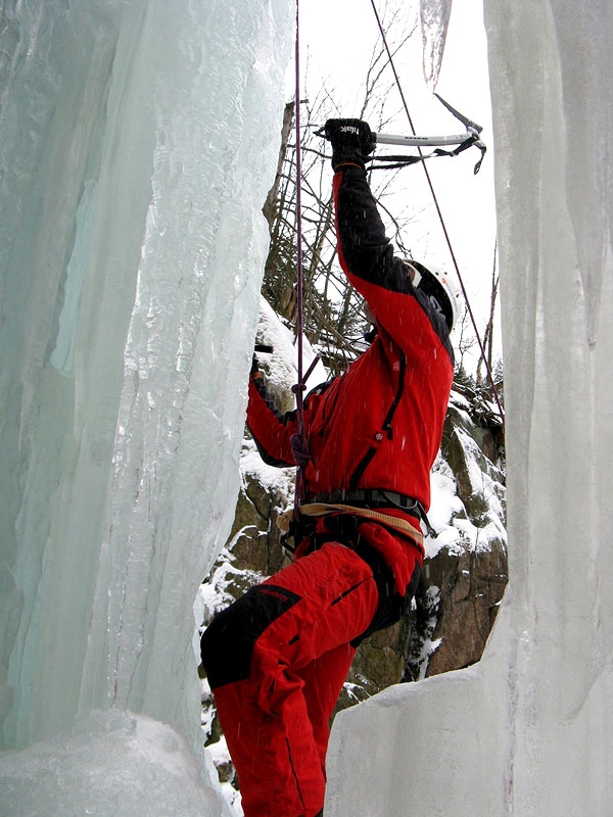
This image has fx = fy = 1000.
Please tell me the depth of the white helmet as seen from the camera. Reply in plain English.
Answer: I'd say 2.60 m.
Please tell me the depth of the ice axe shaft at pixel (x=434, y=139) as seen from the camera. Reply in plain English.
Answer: I'd say 2.62 m.
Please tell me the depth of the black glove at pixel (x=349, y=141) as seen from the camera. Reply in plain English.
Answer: I'd say 2.37 m.
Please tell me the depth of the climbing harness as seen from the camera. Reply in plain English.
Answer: I'd say 2.19 m.
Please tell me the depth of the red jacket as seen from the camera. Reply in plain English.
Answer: I'd say 2.32 m.
